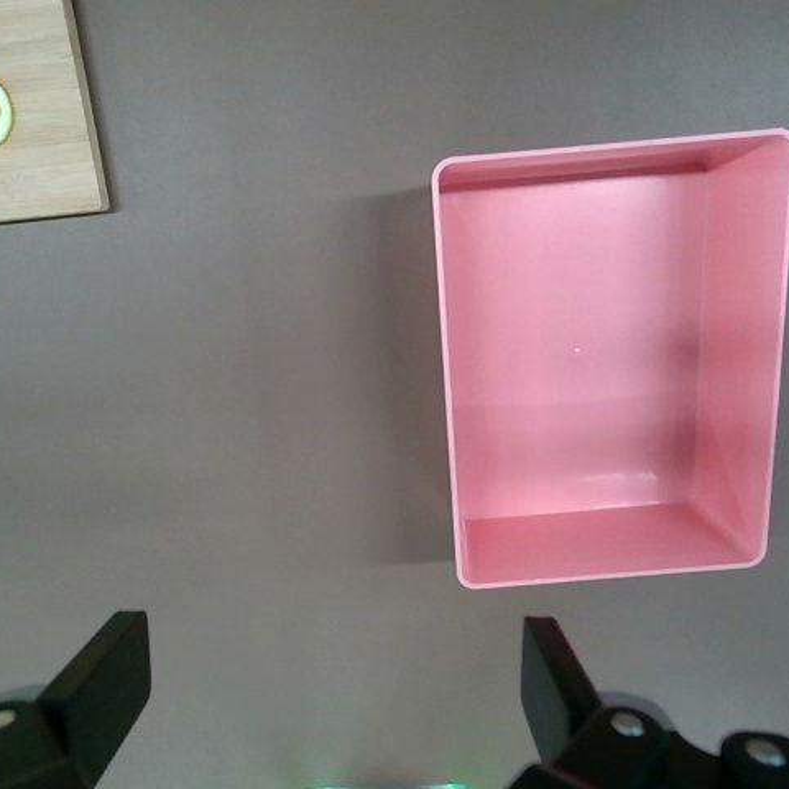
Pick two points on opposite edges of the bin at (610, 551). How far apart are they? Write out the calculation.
Physical size ≈ 25.5 cm
Edge pixels: (445, 371), (781, 349)
Size in the image = √((781 - 445)² + (371 - 349)²) = 337 px
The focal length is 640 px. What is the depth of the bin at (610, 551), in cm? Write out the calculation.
Distance = focal length × physical size / size in the image = 640 × 25.5 / 337 = 48.4 cm
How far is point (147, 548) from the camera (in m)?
0.605
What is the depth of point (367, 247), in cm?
53.1
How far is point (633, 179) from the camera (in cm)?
51.6
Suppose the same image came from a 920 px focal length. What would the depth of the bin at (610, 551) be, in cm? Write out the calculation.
Distance = focal length × physical size / size in the image = 920 × 25.5 / 337 = 69.6 cm
